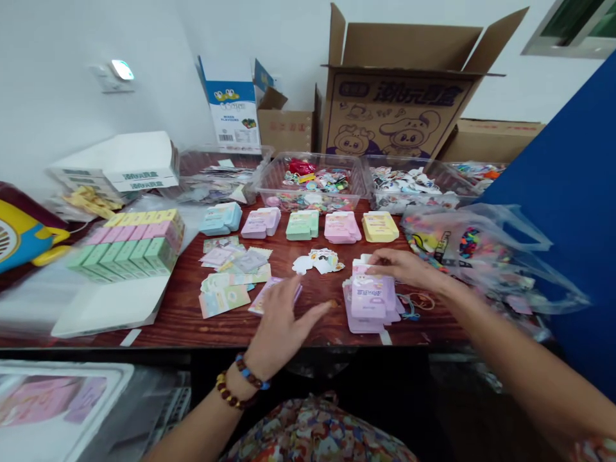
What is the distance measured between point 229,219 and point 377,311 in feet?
1.535

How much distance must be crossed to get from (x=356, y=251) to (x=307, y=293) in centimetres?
20.5

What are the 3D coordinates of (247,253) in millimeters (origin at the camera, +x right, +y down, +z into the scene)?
(-156, 79, 526)

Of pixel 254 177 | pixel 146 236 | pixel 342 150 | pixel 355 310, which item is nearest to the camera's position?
pixel 355 310

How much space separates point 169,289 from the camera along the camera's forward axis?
452mm

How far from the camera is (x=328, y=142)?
3.119 ft

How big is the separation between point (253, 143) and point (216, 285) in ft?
3.155

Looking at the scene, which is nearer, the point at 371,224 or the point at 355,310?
the point at 355,310

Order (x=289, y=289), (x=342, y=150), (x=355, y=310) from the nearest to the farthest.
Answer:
(x=289, y=289) < (x=355, y=310) < (x=342, y=150)

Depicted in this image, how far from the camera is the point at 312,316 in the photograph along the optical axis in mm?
272

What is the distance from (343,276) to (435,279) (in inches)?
8.39

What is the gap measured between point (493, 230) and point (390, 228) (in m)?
0.225

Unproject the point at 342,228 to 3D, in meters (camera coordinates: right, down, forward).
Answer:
(0.098, -0.009, 0.555)

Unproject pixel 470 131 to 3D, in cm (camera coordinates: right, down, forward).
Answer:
(72.8, -58.9, 86.3)

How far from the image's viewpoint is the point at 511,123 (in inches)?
33.50

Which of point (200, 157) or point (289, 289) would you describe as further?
point (200, 157)

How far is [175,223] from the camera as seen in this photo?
0.520 meters

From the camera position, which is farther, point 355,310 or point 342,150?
point 342,150

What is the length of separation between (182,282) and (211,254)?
10.2cm

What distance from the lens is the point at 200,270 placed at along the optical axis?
1.596ft

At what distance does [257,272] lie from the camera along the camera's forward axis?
0.474m

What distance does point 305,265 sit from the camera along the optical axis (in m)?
0.498

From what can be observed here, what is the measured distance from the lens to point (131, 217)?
509 mm
